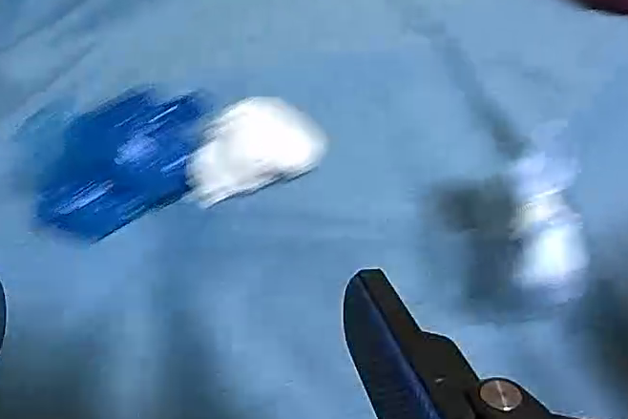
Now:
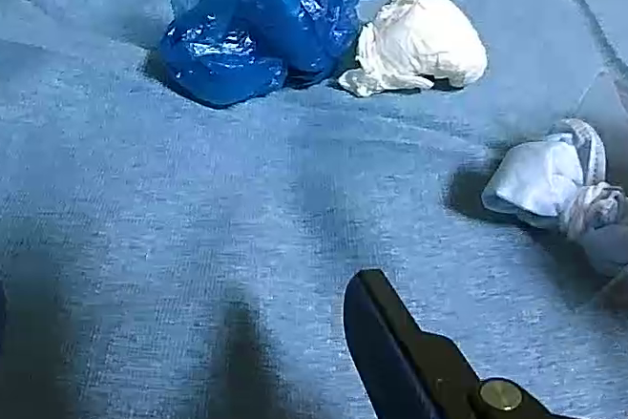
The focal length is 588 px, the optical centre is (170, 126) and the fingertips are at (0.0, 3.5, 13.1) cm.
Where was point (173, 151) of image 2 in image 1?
[64, 284]
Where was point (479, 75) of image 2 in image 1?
[316, 162]
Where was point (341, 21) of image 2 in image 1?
[171, 155]
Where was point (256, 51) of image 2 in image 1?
[115, 190]
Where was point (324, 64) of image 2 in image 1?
[174, 187]
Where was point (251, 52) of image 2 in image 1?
[111, 193]
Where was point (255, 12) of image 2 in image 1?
[105, 163]
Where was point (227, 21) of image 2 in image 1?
[87, 173]
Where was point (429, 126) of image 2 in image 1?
[271, 216]
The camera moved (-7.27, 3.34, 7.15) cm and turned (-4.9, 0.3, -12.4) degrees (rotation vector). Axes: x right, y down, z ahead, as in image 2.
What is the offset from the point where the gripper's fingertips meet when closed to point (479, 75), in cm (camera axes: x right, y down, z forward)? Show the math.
Match in image 1: (316, 162)
Lens distortion: too large to triangulate
Estimated depth: about 25.8 cm
Right of the camera: about 15.1 cm
Down from the camera: about -2.5 cm
From the fingertips = (right, down, depth) - fingertips = (15.1, -2.5, 25.8) - (0.0, 3.5, 13.1) = (15.1, -6.0, 12.7) cm
Between the fingers? no
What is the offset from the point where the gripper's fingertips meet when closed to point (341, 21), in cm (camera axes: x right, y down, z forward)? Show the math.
Match in image 1: (171, 155)
Lens distortion: small
With the camera's turn undone = (171, 155) rotated by (4.9, -0.3, 12.4) degrees = (167, 104)
Parallax in x = 167 - 341 = -174 px
Pixels from centre = 167 - 170 = -3 px
Depth = (focal length * move right - pixels from centre * move ahead) / parallax = (588 * (-7.27) - (-3) * 7.15) / (-174) = (-4274.76 - (-21.45)) / (-174) = -4253.31 / (-174) = 24.4 cm
Right of the camera: about 7.4 cm
Down from the camera: about -4.5 cm
From the fingertips = (right, down, depth) - fingertips = (7.4, -4.5, 24.4) - (0.0, 3.5, 13.1) = (7.4, -8.0, 11.3) cm
Between the fingers? no
